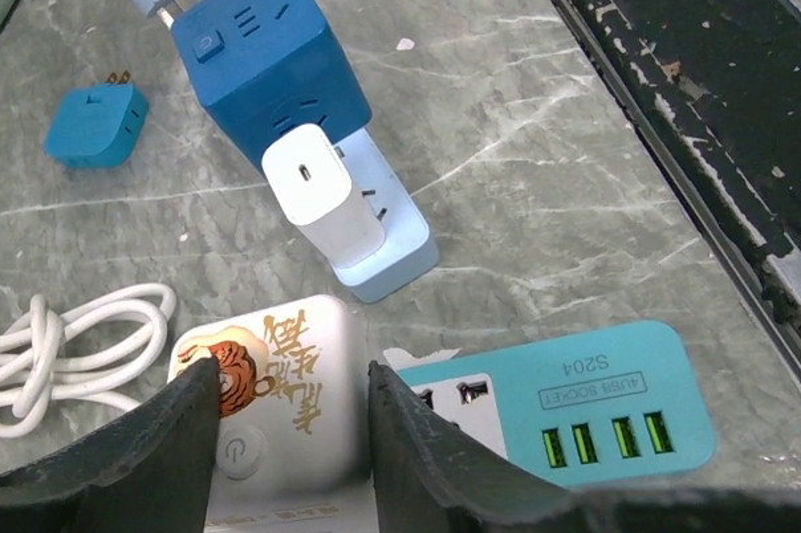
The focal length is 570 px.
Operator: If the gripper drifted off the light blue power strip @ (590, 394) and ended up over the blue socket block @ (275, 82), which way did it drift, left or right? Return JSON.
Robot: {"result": "left"}
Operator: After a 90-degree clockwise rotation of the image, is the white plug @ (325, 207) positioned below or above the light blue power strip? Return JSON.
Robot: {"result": "above"}
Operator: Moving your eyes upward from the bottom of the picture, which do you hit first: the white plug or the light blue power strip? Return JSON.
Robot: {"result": "the light blue power strip"}
